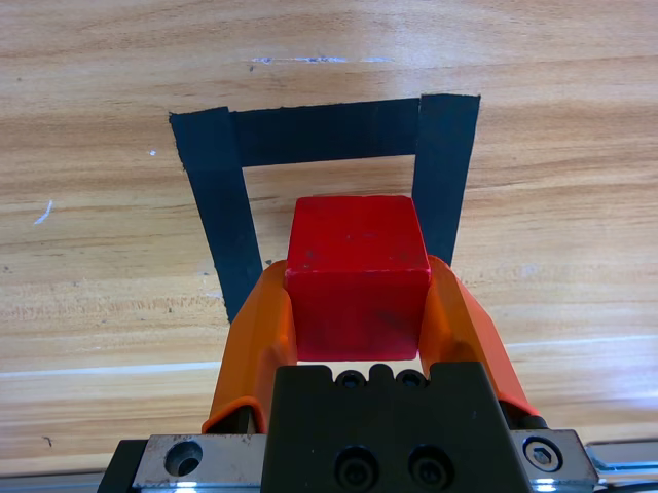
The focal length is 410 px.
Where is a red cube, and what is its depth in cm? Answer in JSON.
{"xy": [357, 274], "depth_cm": 11.1}
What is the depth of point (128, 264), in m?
0.171
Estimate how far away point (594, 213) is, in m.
0.161
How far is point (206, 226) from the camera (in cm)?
16.0
